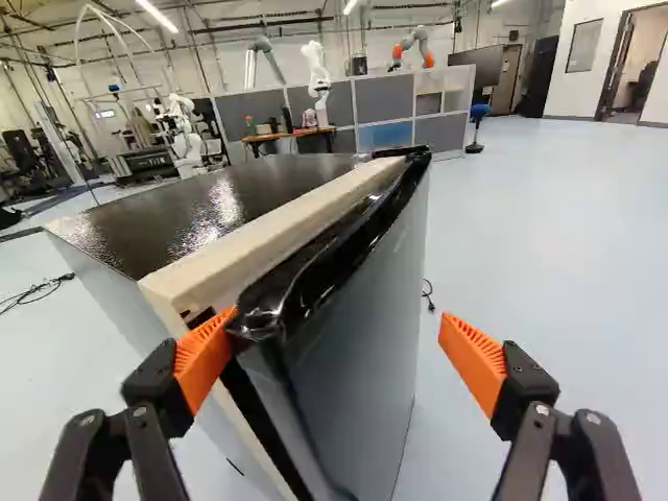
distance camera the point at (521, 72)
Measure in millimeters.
Roughly 6813 mm.

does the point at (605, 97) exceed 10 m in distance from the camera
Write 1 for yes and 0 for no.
0

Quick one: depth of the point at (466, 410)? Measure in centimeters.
Roughly 79.4 cm.

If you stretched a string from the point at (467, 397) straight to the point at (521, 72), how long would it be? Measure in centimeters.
Roughly 945.2 cm.

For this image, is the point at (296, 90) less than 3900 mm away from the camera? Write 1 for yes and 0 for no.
1

